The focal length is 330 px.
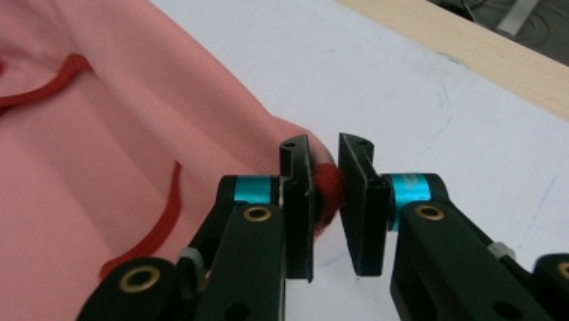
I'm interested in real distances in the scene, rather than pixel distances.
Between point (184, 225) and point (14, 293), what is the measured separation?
0.091 m

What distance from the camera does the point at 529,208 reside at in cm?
19.0

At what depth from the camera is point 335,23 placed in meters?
0.279

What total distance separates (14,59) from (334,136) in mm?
242

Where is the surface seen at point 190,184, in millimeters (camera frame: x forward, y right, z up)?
(191, -54, -14)

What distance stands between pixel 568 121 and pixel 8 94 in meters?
0.410

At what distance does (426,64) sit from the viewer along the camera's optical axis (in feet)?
0.827

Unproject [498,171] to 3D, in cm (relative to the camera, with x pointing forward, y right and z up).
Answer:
(20.3, 13.5, -0.7)

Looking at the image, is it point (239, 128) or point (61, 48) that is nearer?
point (239, 128)

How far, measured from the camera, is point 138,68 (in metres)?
0.187

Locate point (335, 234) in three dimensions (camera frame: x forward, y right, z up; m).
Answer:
(0.186, 0.029, -0.042)

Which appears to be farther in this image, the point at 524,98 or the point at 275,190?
the point at 524,98

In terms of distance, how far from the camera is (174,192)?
0.194 m

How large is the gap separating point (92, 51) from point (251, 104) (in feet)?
0.350

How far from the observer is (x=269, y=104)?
0.772ft

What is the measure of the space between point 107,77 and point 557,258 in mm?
211

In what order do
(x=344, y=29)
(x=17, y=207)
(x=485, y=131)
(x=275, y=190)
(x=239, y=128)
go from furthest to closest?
(x=344, y=29) → (x=485, y=131) → (x=17, y=207) → (x=239, y=128) → (x=275, y=190)

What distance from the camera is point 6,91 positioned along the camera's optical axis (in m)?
0.238

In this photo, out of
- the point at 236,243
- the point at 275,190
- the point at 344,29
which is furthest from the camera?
the point at 344,29

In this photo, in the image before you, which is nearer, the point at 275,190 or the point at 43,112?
the point at 275,190

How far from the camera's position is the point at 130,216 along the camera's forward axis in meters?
0.189

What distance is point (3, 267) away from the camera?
0.585ft

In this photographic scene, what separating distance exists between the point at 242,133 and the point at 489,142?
0.165 meters
